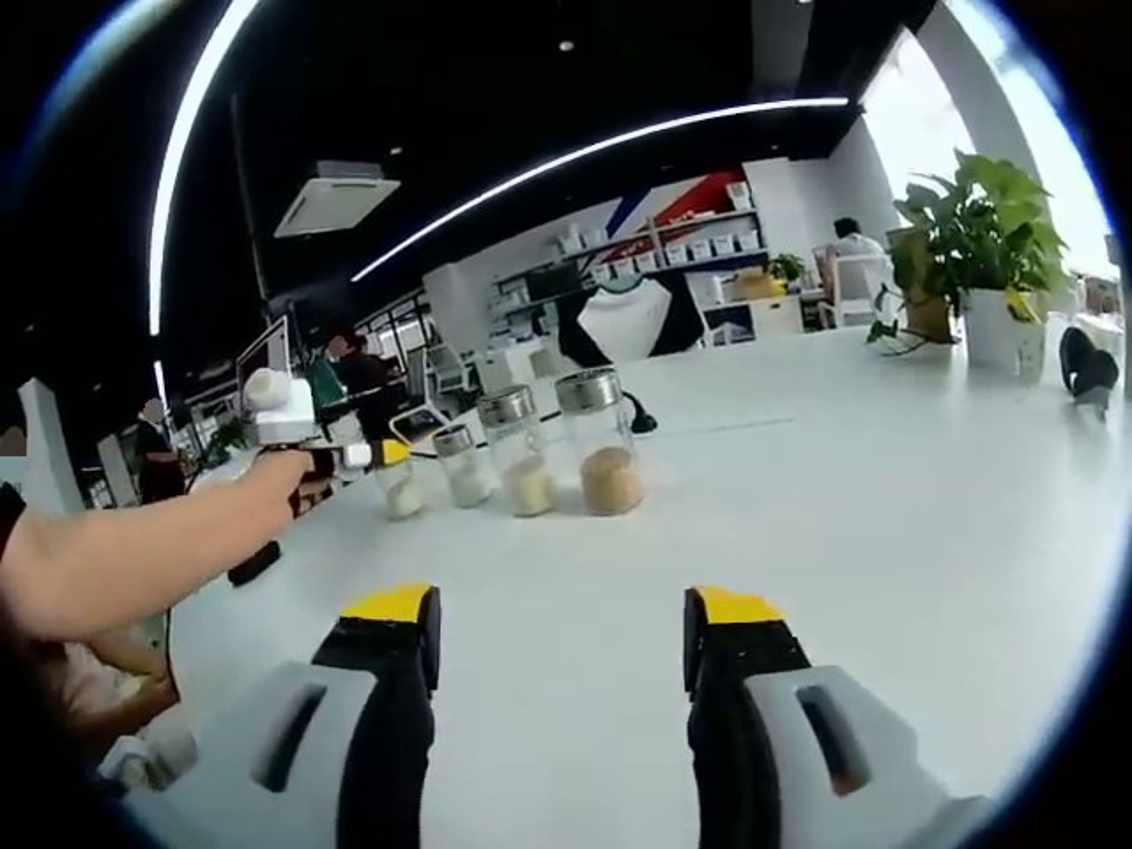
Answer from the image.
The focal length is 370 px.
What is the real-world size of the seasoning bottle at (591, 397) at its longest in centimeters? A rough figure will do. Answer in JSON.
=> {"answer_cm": 13}
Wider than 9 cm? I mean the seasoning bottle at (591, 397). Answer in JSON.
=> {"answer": false}
